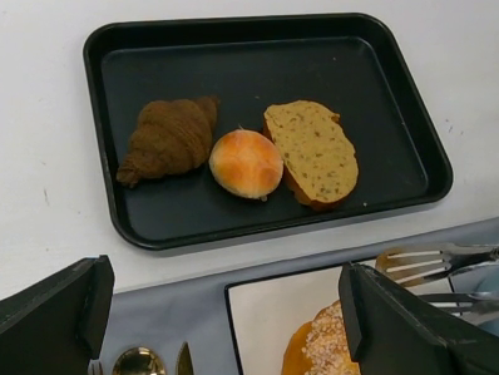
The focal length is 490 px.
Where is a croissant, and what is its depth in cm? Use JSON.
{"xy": [171, 136], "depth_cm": 42.4}
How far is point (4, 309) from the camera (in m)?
0.101
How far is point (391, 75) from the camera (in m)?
0.555
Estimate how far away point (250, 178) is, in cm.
43.4
